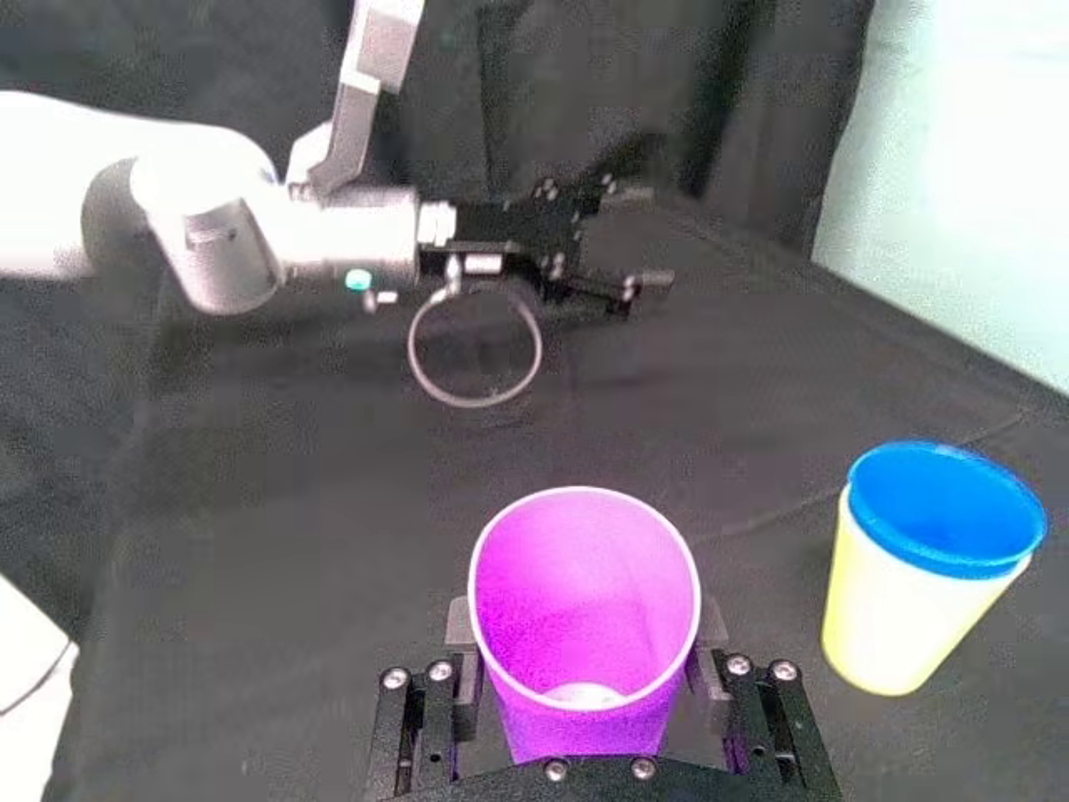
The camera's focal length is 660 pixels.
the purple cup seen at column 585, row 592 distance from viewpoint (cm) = 19.2
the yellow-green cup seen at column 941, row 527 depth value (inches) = 10.7
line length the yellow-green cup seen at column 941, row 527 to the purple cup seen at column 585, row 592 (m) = 0.172
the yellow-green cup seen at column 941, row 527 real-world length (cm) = 10.5
